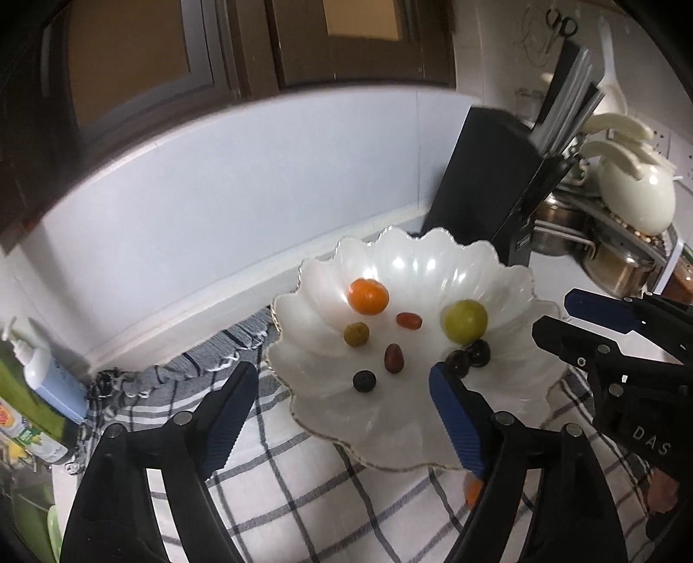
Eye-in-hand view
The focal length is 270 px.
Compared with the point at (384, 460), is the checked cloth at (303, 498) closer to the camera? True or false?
false
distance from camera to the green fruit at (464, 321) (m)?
0.248 meters
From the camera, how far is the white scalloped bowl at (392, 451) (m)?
0.164 meters
